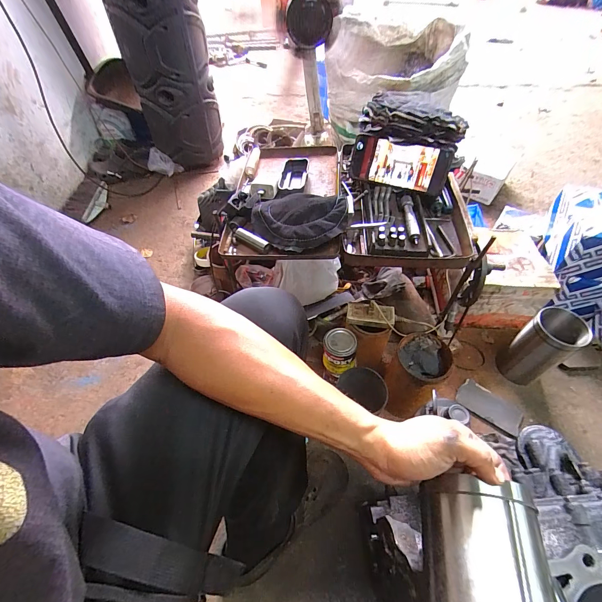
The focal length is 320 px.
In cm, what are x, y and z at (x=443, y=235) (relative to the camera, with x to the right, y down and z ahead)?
(24.8, -11.5, 55.9)

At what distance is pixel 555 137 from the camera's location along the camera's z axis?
1447 millimetres

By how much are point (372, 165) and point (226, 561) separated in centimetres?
60.9

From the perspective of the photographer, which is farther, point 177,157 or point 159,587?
point 177,157

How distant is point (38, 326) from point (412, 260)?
46.2 centimetres

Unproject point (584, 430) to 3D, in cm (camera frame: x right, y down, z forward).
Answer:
(62.1, 28.4, 70.3)

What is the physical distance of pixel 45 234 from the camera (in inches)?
8.01

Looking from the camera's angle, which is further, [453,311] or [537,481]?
[453,311]

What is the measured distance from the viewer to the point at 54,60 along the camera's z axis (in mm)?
1123

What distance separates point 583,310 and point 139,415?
1052mm

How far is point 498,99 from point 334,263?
158.4 centimetres

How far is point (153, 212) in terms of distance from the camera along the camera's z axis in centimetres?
119.2

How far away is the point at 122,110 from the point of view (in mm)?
1328

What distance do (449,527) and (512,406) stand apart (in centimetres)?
58.5

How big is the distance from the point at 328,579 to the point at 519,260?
0.783 meters

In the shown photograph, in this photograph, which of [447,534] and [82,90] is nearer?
[447,534]

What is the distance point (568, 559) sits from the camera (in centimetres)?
32.2

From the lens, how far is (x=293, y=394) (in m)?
0.302

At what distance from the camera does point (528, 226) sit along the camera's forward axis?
37.35 inches

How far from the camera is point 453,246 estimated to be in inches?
21.79

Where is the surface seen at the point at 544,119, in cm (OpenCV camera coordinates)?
(118.8, -88.4, 156.3)

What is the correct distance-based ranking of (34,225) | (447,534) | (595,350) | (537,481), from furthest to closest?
(595,350) → (537,481) → (447,534) → (34,225)

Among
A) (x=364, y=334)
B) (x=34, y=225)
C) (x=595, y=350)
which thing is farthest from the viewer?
(x=595, y=350)
